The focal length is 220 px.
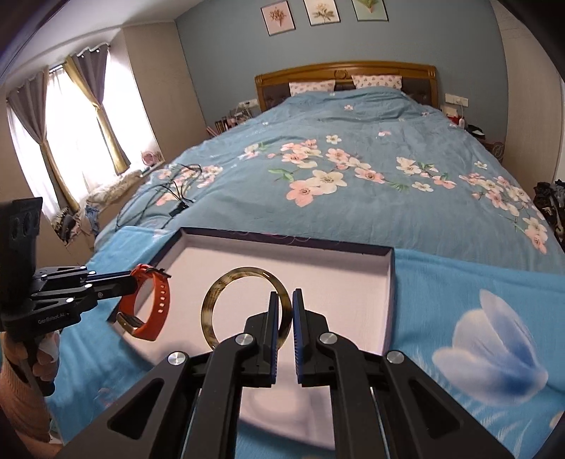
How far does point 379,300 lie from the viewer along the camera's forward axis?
192 mm

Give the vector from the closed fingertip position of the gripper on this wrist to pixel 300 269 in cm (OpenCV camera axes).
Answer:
(1.8, -0.9, 11.2)

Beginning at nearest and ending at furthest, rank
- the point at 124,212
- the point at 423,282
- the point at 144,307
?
the point at 423,282
the point at 144,307
the point at 124,212

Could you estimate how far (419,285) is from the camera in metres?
0.19

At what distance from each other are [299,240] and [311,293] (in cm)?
6.1

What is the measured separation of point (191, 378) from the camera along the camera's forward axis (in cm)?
6.3

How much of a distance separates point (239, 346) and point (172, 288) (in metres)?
0.23

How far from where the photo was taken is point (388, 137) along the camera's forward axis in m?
0.78

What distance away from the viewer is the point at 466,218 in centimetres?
34.6

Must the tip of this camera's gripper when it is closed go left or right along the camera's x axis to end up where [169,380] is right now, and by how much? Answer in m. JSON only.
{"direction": "left", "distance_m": 0.038}

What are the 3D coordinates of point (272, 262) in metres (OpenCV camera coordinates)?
(-0.014, 0.021, 0.259)

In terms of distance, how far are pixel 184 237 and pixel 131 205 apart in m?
0.75

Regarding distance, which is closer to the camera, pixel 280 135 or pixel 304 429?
pixel 304 429

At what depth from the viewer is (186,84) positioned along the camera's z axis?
199.6 centimetres

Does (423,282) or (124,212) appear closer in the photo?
(423,282)

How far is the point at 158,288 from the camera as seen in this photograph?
5.78 inches

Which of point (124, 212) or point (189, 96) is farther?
point (189, 96)

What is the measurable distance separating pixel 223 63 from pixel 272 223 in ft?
8.37

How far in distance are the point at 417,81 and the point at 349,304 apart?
2.08m

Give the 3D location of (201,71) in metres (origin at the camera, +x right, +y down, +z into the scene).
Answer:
(-1.034, -2.169, 1.916)

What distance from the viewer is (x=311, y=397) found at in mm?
142

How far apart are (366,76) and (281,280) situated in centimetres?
196.5

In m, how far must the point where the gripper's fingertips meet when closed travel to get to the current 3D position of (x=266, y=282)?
0.11

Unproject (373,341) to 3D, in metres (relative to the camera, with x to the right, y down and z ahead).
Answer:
(0.078, 0.085, 0.164)

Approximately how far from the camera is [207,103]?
2268 millimetres

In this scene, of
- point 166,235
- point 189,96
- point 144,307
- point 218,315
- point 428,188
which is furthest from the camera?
point 189,96

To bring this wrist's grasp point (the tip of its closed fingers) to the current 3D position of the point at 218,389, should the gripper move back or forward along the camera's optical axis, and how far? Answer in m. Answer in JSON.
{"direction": "back", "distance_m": 0.076}
